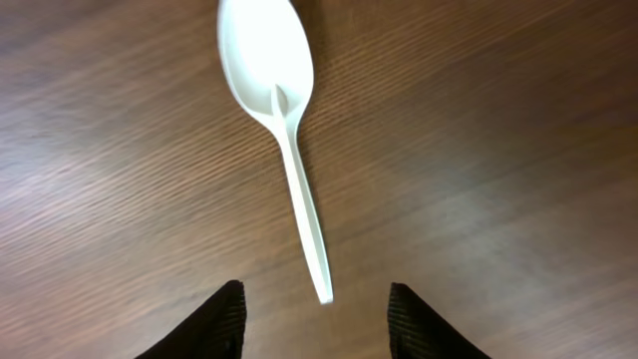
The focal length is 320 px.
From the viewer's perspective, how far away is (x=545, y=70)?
157 mm

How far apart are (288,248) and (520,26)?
0.158 m

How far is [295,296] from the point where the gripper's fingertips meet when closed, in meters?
0.100

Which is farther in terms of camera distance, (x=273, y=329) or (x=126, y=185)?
(x=273, y=329)

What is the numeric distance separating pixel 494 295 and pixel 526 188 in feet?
0.232

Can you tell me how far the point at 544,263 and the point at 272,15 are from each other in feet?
0.678

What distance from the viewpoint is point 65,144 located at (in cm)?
15.2

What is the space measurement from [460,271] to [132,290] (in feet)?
0.620

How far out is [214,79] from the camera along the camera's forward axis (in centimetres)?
14.7

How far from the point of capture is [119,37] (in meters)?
0.139

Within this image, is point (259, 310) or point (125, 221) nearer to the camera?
point (125, 221)

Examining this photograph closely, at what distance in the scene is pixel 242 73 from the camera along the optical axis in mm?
145

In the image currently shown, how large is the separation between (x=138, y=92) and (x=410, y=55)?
12.6 cm

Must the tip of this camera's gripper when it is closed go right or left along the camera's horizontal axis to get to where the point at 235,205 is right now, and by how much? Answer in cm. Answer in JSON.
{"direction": "left", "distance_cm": 4.1}

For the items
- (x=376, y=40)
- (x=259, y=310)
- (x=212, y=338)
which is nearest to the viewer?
(x=212, y=338)

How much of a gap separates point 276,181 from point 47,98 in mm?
110

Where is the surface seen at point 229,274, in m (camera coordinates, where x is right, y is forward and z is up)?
(-0.048, 0.181, -0.054)

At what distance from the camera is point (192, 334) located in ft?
0.205

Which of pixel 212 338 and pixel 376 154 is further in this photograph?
pixel 376 154

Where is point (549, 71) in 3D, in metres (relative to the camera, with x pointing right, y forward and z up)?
(0.115, 0.157, 0.053)

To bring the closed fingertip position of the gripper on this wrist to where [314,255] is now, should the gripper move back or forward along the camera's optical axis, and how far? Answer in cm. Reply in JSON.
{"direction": "forward", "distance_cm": 8.4}

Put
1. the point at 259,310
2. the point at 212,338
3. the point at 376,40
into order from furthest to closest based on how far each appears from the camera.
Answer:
1. the point at 259,310
2. the point at 376,40
3. the point at 212,338

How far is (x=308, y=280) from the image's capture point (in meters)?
0.185

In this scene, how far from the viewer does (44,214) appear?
0.162 m

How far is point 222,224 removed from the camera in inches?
6.72

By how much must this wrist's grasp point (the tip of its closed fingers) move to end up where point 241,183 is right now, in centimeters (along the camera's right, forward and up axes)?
(-3.7, 6.9, 3.2)

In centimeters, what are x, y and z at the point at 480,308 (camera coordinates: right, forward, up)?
(10.4, 20.2, -8.2)
